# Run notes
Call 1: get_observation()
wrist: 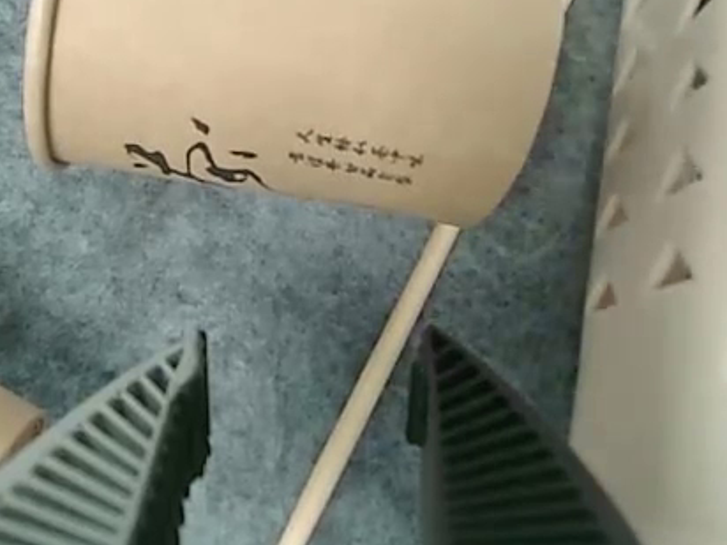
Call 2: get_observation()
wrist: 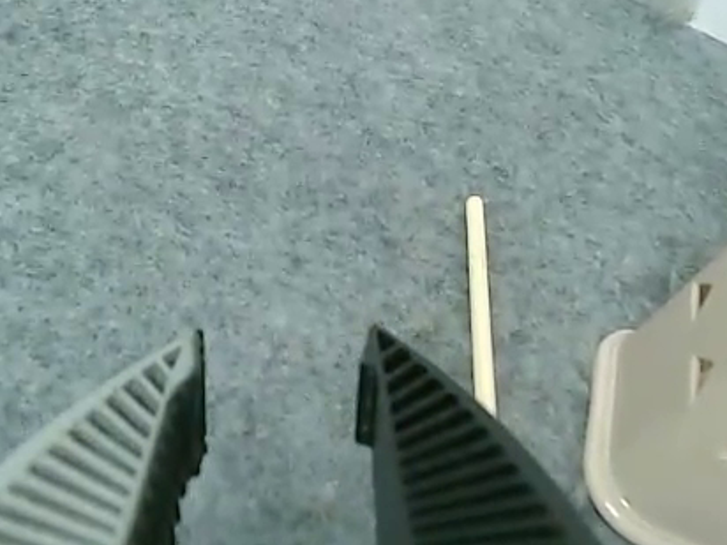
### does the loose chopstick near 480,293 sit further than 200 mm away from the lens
yes

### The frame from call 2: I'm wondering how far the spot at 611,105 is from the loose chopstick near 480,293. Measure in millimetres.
132 mm

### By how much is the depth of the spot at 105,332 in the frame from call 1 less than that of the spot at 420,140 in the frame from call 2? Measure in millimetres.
117 mm

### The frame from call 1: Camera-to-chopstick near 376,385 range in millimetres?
181 mm

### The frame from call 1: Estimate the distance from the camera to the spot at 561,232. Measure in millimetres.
193 mm

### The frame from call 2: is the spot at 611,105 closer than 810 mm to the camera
yes

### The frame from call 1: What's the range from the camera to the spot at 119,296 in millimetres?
179 mm

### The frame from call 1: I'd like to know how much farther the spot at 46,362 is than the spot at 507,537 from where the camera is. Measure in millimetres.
81 mm

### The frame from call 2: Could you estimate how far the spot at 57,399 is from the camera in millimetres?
199 mm

